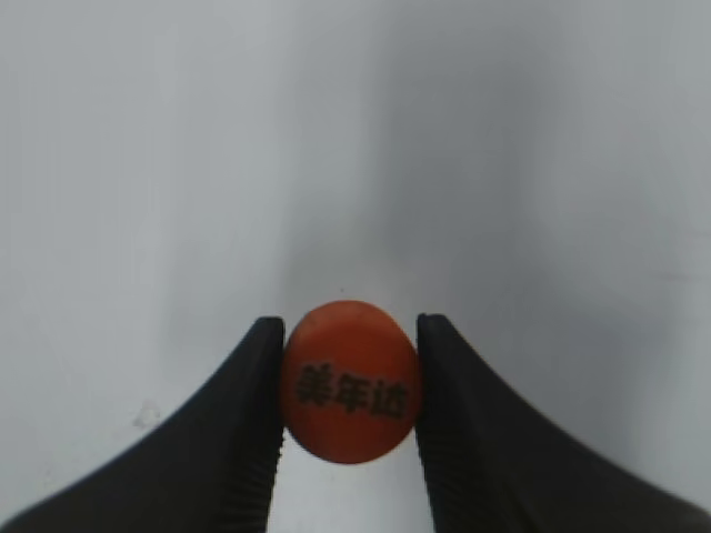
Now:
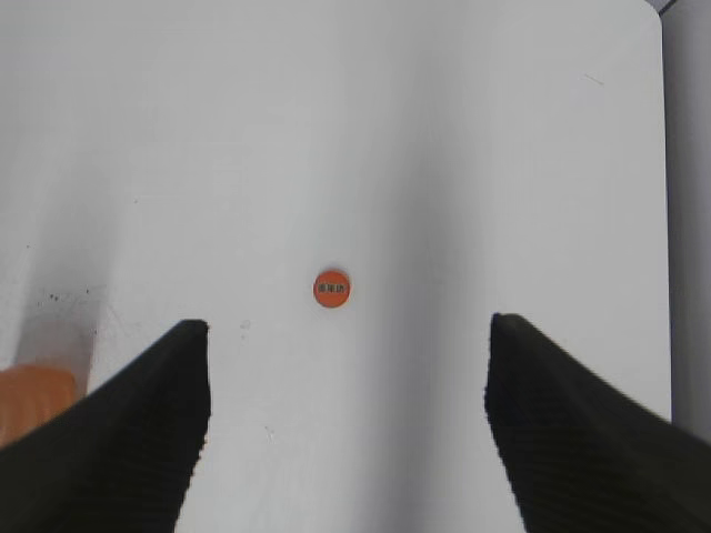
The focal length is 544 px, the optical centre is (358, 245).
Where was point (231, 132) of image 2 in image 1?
out of view
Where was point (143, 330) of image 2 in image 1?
out of view
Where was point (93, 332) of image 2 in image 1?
out of view
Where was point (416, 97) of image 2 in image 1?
out of view
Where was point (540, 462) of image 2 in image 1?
on the gripper
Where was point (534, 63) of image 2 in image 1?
out of view
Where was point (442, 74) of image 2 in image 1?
out of view
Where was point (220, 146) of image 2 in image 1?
out of view
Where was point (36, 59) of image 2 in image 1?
out of view
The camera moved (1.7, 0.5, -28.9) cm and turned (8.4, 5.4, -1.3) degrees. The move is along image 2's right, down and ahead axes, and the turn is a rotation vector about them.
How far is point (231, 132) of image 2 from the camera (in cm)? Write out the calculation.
Match in image 1: out of view, so can't triangulate
Estimated depth ≈ 44.9 cm
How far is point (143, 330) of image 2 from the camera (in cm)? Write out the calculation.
Match in image 1: out of view, so can't triangulate
Estimated depth ≈ 42.7 cm
